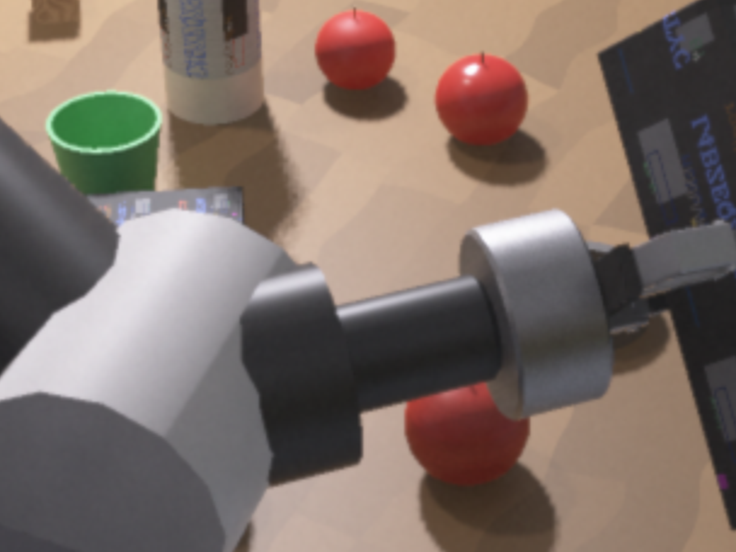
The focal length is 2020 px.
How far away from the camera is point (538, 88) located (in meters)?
1.60

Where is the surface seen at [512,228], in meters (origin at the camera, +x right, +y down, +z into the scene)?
(0.056, -0.018, 0.781)

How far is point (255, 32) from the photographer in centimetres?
154.7

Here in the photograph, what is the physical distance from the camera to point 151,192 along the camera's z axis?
1.39 m

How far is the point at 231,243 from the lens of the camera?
0.77 meters

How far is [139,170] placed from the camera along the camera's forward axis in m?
1.42

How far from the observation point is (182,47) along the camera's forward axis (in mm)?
1533

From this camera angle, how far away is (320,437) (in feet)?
2.46

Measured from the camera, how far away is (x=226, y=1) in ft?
4.95

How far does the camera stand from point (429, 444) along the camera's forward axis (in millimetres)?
1204
